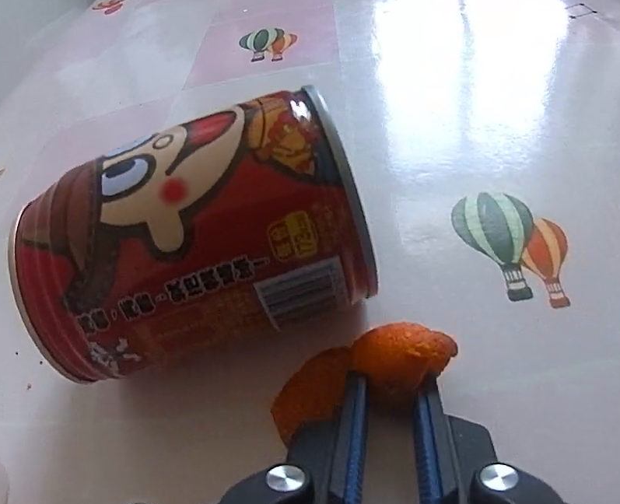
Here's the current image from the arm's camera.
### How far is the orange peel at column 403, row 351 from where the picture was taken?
0.109 m.

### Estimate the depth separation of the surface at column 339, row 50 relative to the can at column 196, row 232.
0.159 m.

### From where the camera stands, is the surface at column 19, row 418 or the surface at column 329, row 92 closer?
The surface at column 19, row 418.

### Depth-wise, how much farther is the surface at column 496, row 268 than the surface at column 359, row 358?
0.029 m.

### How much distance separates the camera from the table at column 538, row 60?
0.222 m.

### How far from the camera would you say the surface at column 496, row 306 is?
0.134 m.

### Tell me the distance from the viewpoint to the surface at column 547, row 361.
0.119 m.

